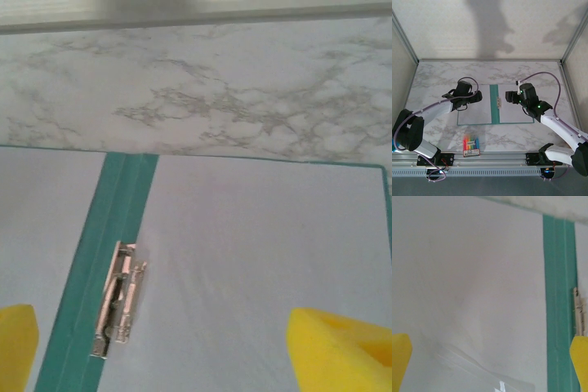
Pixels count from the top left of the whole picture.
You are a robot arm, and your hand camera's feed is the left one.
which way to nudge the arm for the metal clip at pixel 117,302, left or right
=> Left.
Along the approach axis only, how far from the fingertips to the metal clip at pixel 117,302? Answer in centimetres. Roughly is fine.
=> Approx. 14 centimetres.
